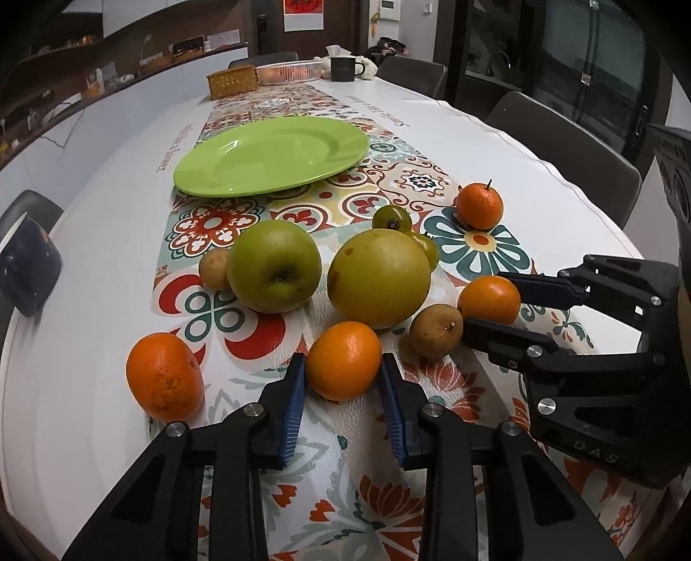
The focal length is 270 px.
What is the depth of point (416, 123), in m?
0.374
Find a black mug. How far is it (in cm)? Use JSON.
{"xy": [341, 65], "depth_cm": 63.5}
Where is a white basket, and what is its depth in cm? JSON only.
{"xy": [303, 70], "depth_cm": 66.2}
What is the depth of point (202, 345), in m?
0.132
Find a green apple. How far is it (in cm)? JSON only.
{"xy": [274, 262], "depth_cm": 11.7}
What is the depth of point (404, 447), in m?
0.067
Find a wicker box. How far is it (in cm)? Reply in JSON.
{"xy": [241, 78], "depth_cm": 59.0}
